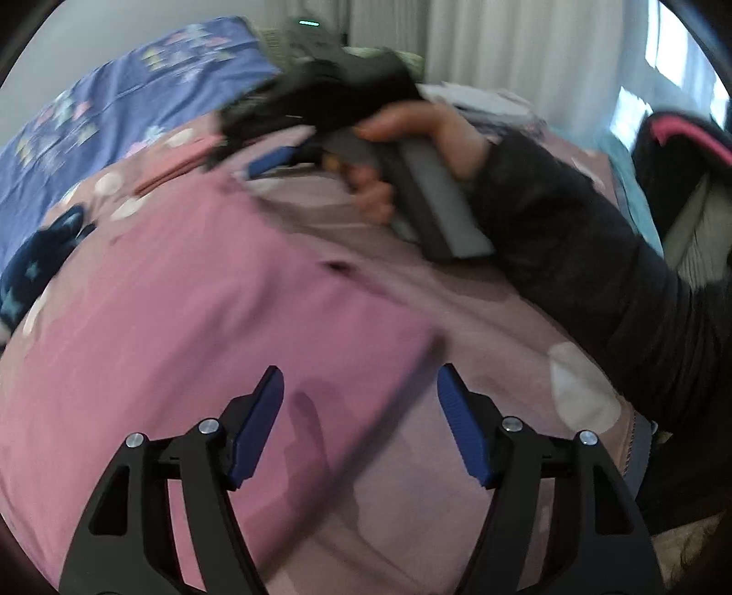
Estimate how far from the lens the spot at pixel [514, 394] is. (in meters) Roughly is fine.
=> Around 0.13 m.
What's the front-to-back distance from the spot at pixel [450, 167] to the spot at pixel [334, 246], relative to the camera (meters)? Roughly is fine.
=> Estimated 0.04 m.
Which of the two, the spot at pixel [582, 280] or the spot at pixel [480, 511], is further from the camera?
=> The spot at pixel [582, 280] is the more distant one.
